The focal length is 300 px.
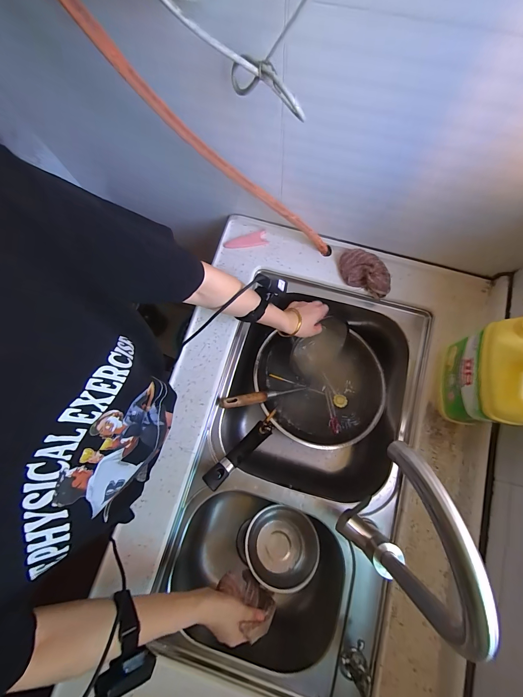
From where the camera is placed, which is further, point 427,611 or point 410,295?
point 410,295

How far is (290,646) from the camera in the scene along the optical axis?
63.0 centimetres

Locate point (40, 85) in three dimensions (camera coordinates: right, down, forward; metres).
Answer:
(-0.384, -0.458, 0.517)

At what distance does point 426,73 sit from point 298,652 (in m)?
1.007

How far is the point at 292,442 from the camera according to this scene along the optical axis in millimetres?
757

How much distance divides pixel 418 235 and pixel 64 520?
2.193 ft

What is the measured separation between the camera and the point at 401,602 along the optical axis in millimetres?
494

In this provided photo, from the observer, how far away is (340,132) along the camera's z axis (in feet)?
1.442

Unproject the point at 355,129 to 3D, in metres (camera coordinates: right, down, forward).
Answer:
(0.137, -0.317, 0.430)

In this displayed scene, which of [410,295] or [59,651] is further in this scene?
[410,295]

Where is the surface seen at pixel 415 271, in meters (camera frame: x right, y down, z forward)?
(0.329, -0.165, 0.634)

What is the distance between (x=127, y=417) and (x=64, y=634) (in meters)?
0.286

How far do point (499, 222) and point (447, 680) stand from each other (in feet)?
2.345

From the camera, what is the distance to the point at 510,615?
56.7 cm

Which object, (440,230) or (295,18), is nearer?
(295,18)

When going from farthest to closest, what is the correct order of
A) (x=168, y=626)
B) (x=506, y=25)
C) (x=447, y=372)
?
(x=447, y=372), (x=168, y=626), (x=506, y=25)

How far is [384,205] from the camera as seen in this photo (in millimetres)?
535

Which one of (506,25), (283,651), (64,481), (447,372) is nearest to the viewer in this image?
(64,481)

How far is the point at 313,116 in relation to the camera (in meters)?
0.428

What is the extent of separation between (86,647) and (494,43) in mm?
810

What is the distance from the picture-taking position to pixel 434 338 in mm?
615

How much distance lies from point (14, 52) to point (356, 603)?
1.083m

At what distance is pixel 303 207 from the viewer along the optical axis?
0.599 metres
